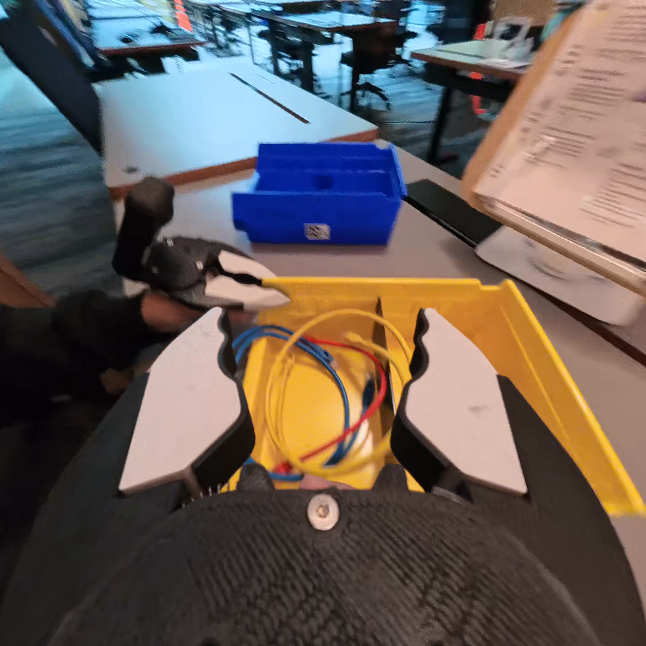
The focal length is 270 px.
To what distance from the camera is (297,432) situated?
30.0 centimetres

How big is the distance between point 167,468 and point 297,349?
0.302 meters

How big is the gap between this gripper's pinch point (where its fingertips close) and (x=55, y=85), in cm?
134.2

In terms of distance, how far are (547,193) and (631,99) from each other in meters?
0.105

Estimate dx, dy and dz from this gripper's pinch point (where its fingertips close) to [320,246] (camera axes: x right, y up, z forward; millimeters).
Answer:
(-5, 136, 367)

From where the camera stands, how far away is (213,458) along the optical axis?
0.211 ft

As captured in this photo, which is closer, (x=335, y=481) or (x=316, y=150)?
(x=335, y=481)

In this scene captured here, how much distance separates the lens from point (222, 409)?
7.4 centimetres

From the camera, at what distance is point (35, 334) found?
0.301 metres

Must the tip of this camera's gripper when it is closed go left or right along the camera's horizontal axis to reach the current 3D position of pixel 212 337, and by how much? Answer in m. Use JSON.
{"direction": "left", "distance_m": 0.041}

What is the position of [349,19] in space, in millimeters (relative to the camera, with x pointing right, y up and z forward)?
(263, 2983, 2663)

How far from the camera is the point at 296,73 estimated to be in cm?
377.9

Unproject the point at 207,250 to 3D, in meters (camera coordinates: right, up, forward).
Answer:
(-0.130, 0.082, 0.305)

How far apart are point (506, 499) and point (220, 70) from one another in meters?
1.989

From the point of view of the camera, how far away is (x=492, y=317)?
30.9 centimetres

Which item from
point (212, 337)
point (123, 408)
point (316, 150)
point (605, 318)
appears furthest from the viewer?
point (316, 150)

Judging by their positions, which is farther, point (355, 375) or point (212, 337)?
point (355, 375)

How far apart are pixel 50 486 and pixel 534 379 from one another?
0.463 meters

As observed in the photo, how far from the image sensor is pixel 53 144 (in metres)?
2.829

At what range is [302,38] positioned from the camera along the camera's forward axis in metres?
2.793

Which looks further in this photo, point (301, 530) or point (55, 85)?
point (55, 85)

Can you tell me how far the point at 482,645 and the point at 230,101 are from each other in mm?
1397

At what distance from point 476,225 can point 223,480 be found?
625 mm

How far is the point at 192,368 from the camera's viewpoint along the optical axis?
0.087 meters

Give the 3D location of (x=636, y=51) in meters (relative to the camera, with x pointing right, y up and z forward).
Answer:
(0.335, 0.291, 0.290)

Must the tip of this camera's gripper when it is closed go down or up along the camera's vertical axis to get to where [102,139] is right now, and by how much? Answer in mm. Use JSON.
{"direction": "up", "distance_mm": 646}

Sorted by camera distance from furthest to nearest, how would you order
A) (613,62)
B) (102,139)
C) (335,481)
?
(102,139) > (613,62) > (335,481)
